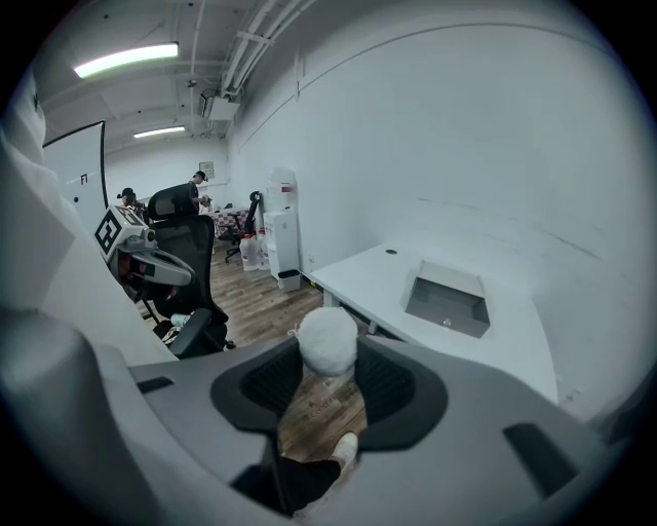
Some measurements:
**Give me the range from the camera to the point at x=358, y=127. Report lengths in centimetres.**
Approx. 80.4 cm.

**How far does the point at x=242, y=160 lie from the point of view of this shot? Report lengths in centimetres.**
Approx. 241.5 cm.

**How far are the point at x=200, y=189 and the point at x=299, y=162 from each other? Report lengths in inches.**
Approx. 149.3 in.

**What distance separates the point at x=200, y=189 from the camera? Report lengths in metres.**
Approx. 3.197 m.

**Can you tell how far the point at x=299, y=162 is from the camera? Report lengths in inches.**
Approx. 51.6 in.

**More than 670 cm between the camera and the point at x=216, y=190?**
No.

